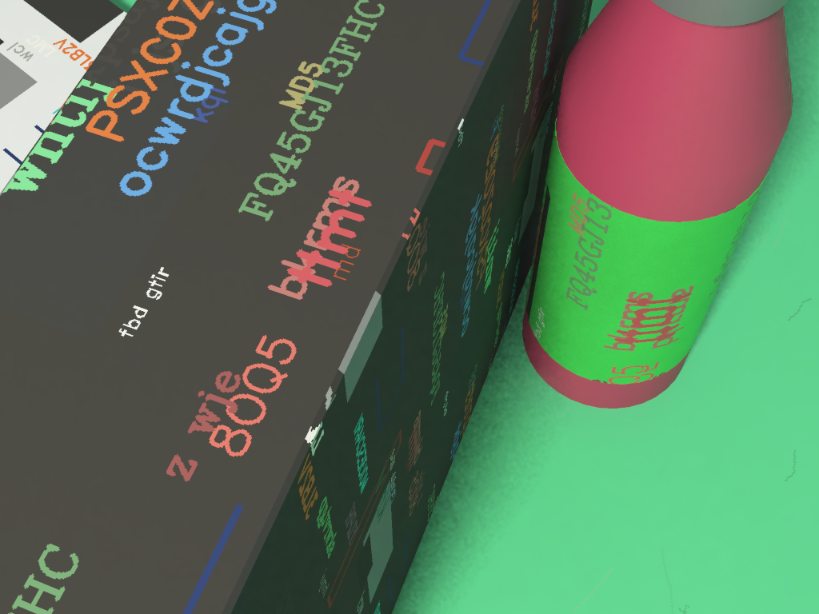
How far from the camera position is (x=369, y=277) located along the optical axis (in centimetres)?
15.9

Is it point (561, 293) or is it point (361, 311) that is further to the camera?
point (561, 293)

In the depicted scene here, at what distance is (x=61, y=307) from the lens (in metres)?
0.157

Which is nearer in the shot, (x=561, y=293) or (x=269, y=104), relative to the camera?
(x=269, y=104)

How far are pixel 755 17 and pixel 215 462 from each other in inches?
4.86

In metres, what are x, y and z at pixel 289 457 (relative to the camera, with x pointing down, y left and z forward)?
(0.019, 0.015, 0.145)

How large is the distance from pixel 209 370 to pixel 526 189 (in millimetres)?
136

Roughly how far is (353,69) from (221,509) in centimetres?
7.3

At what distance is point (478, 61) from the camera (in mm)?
179

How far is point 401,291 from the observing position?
6.71 inches

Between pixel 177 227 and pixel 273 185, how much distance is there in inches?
0.60

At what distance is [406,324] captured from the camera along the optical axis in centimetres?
18.3

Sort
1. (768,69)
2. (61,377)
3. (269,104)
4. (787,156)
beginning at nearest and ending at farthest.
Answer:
(61,377)
(269,104)
(768,69)
(787,156)

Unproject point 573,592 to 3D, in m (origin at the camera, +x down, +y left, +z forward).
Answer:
(0.072, -0.041, 0.289)

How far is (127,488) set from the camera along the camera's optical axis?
143 mm

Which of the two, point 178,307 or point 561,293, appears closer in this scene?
point 178,307

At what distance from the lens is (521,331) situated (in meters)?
0.328

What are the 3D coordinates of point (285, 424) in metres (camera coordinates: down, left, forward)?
(0.015, 0.016, 0.148)

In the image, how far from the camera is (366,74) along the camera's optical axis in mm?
178

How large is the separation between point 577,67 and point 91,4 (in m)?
0.209

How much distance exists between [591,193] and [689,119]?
3.1cm

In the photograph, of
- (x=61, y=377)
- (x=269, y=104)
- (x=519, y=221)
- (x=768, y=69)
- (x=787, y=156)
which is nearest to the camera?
(x=61, y=377)

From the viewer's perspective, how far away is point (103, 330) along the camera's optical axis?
0.155 metres
